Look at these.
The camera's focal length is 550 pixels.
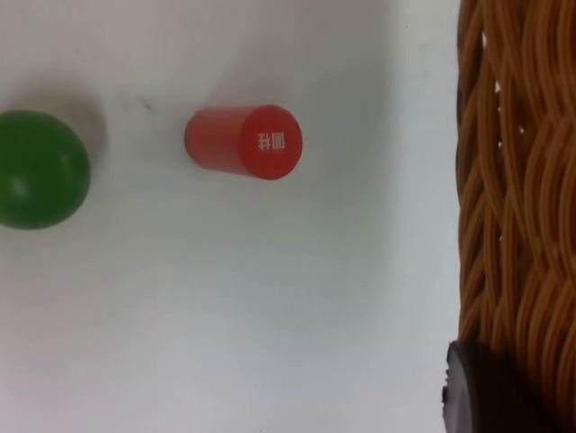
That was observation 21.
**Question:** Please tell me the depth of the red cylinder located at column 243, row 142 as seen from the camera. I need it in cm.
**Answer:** Around 21.5 cm.

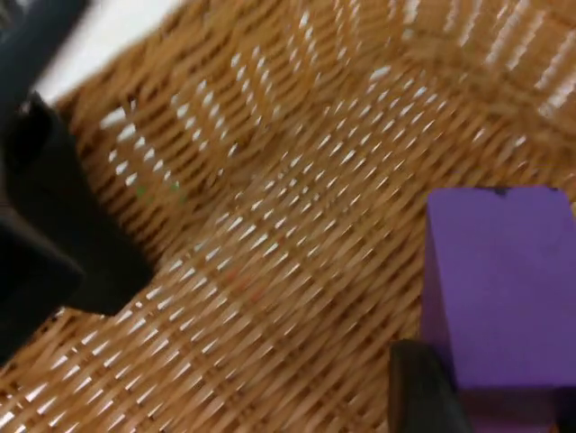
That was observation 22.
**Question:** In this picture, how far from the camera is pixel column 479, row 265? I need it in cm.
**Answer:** It's 11.6 cm away.

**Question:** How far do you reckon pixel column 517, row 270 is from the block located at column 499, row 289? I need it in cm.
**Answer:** The distance is about 0.6 cm.

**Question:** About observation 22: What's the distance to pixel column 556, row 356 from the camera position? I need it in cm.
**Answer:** 10.6 cm or so.

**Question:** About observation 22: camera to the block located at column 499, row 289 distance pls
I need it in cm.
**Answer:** Its depth is about 11.4 cm.

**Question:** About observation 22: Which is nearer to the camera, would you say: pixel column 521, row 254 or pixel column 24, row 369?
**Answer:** I'd say pixel column 521, row 254.

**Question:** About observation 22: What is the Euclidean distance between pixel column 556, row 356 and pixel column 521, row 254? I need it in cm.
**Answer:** Just about 2.2 cm.

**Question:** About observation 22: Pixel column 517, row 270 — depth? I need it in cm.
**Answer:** Close to 11.5 cm.

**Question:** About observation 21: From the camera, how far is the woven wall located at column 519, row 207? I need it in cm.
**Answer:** It's 10.7 cm away.

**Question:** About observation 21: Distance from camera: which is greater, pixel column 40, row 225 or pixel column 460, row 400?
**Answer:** I think pixel column 40, row 225.

